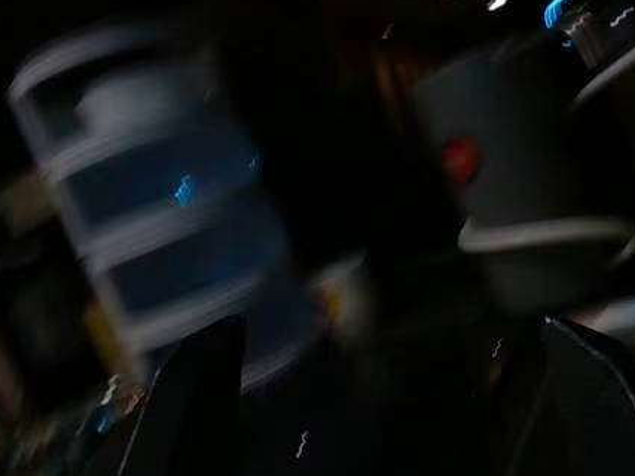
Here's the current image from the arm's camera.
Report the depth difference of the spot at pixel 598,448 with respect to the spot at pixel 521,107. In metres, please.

-0.404 m.

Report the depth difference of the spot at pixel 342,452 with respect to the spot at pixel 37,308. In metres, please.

-0.460 m.

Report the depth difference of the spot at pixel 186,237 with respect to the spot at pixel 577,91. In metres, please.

0.169 m.

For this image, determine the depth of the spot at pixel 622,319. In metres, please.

0.490 m.

